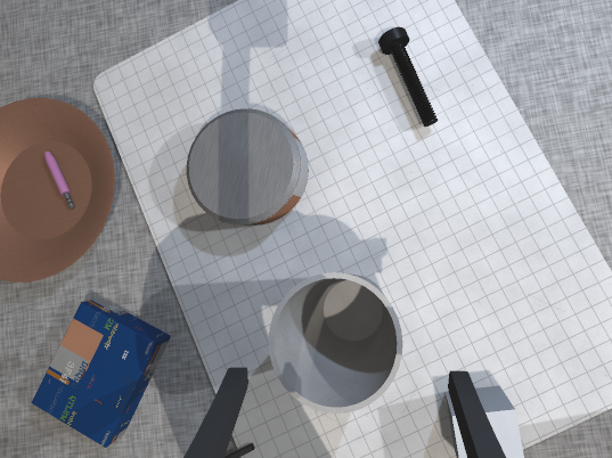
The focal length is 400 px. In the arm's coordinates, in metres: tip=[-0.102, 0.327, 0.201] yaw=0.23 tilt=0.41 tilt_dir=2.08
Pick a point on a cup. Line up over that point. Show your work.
Cup: pixel (335, 342)
Spot straight below the gripper: (371, 311)
Gap right in the image ~ -0.024 m
Gap up in the image ~ -0.021 m
Image right, in the arm's axes = (cos(yaw), sin(yaw)) = (cos(0.23), sin(0.23)) = (0.974, 0.228)
Image up, in the arm's axes = (-sin(yaw), cos(yaw)) = (-0.228, 0.974)
Move = gap right * image right + gap up * image up = -0.024 * (0.974, 0.228) + (-0.021) * (-0.228, 0.974) = (-0.019, -0.026) m
New position = tip + move = (-0.102, 0.327) + (-0.019, -0.026) = (-0.121, 0.301) m
Distance to move = sqrt((-0.019)**2 + (-0.026)**2) = 0.032 m
Lined up before the move (within 0.02 m)? 0.032 >= 0.02, so no
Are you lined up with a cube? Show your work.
Cube: pixel (498, 419)
Spot straight below the gripper: (371, 311)
Gap right in the image ~ 0.081 m
Gap up in the image ~ -0.055 m
Image right, in the arm's axes = (cos(yaw), sin(yaw)) = (cos(0.23), sin(0.23)) = (0.974, 0.228)
Image up, in the arm's axes = (-sin(yaw), cos(yaw)) = (-0.228, 0.974)
Move = gap right * image right + gap up * image up = 0.081 * (0.974, 0.228) + (-0.055) * (-0.228, 0.974) = (0.091, -0.035) m
New position = tip + move = (-0.102, 0.327) + (0.091, -0.035) = (-0.011, 0.292) m
Distance to move = sqrt(0.091**2 + (-0.035)**2) = 0.097 m
Lined up (within 0.02 m)? 0.097 >= 0.02, so no
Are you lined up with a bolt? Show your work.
Bolt: pixel (407, 72)
Spot straight below the gripper: (371, 311)
Gap right in the image ~ 0.024 m
Gap up in the image ~ 0.177 m
Image right, in the arm's axes = (cos(yaw), sin(yaw)) = (cos(0.23), sin(0.23)) = (0.974, 0.228)
Image up, in the arm's axes = (-sin(yaw), cos(yaw)) = (-0.228, 0.974)
Move = gap right * image right + gap up * image up = 0.024 * (0.974, 0.228) + 0.177 * (-0.228, 0.974) = (-0.017, 0.178) m
New position = tip + move = (-0.102, 0.327) + (-0.017, 0.178) = (-0.119, 0.505) m
Distance to move = sqrt((-0.017)**2 + 0.178**2) = 0.179 m
Lined up (within 0.02 m)? 0.179 >= 0.02, so no
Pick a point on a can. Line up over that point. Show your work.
Can: pixel (246, 168)
Spot straight below the gripper: (371, 311)
Gap right in the image ~ -0.089 m
Gap up in the image ~ 0.101 m
Image right, in the arm's axes = (cos(yaw), sin(yaw)) = (cos(0.23), sin(0.23)) = (0.974, 0.228)
Image up, in the arm's axes = (-sin(yaw), cos(yaw)) = (-0.228, 0.974)
Move = gap right * image right + gap up * image up = -0.089 * (0.974, 0.228) + 0.101 * (-0.228, 0.974) = (-0.110, 0.078) m
New position = tip + move = (-0.102, 0.327) + (-0.110, 0.078) = (-0.212, 0.405) m
Distance to move = sqrt((-0.110)**2 + 0.078**2) = 0.135 m
Lined up before the move (within 0.02 m)? 0.135 >= 0.02, so no
